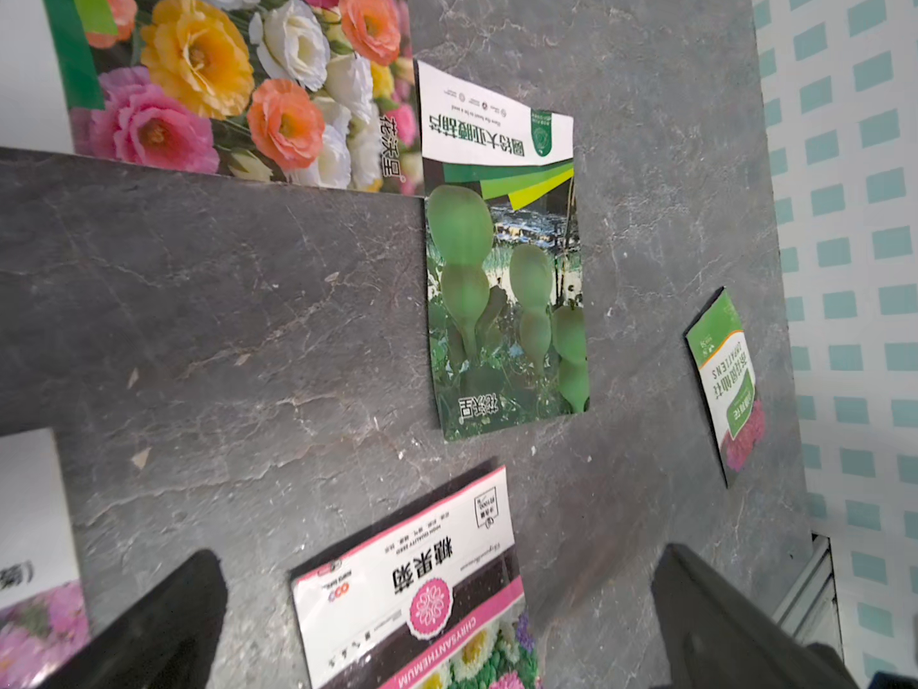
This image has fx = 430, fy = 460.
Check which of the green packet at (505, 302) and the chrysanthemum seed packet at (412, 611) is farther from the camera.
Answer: green packet
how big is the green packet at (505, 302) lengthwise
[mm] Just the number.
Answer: 177
